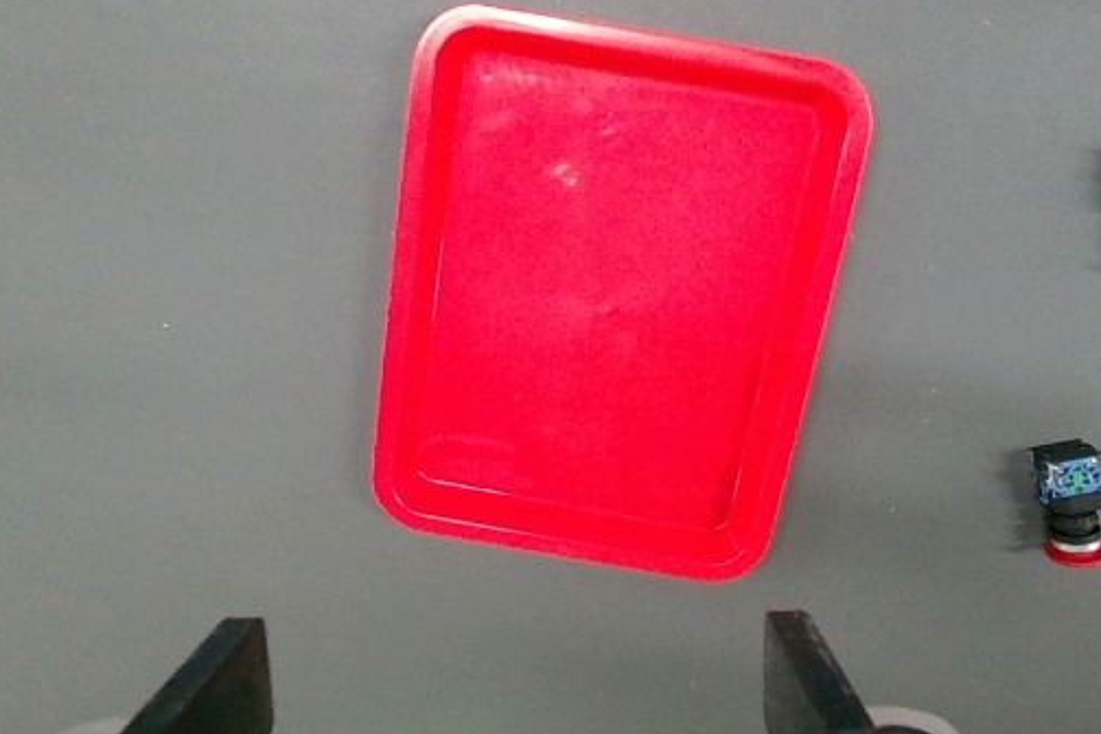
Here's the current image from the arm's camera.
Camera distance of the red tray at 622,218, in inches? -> Approx. 20.8in
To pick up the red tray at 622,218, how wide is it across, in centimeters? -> Approx. 26.4cm
